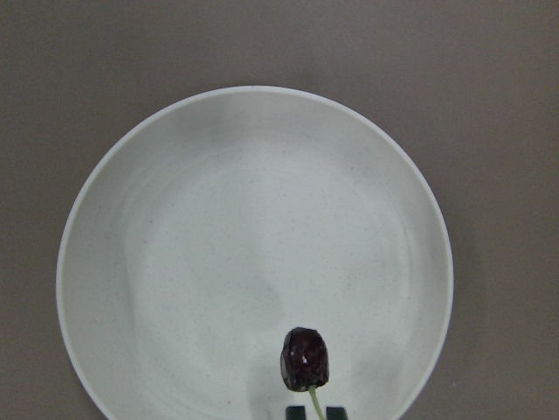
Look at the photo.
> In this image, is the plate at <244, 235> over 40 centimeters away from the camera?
Nope.
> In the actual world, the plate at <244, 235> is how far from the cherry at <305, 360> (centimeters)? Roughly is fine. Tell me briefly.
8 centimeters or so.
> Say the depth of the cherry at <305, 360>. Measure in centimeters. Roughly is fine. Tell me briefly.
Around 16 centimeters.
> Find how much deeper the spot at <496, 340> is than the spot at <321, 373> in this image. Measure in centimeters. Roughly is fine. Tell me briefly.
7 centimeters behind.
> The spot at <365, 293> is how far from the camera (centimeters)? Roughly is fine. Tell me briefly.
Somewhere near 22 centimeters.
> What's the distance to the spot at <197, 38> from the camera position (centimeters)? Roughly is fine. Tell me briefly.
That's 22 centimeters.
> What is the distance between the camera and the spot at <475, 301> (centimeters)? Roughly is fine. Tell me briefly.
Looks like 23 centimeters.
